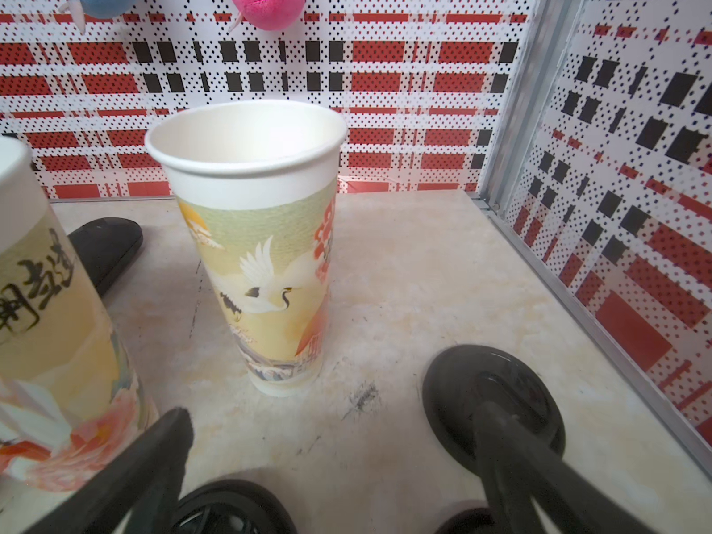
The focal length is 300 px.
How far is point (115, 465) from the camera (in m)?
0.069
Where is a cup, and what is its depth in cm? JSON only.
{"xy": [20, 393], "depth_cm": 11.4}
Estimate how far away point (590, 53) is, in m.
0.334
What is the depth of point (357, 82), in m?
0.428
